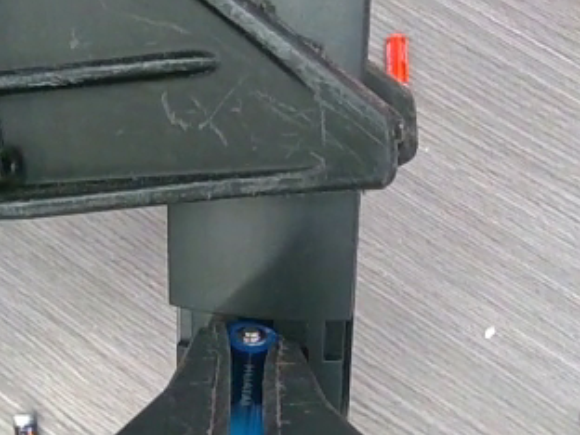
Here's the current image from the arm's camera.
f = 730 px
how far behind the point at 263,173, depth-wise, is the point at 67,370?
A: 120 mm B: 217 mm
B
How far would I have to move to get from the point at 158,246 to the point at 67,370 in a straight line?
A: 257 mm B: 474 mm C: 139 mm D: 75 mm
D
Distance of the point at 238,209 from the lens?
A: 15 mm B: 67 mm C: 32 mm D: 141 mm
D
